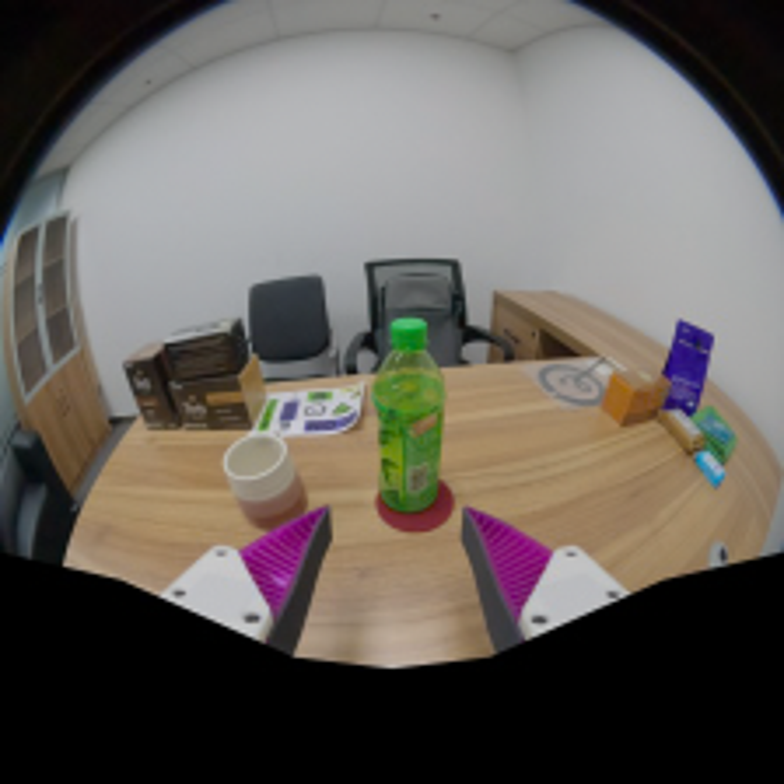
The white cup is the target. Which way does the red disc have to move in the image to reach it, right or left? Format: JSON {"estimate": "left"}
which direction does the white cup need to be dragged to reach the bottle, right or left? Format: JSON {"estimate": "right"}
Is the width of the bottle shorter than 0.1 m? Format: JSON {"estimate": true}
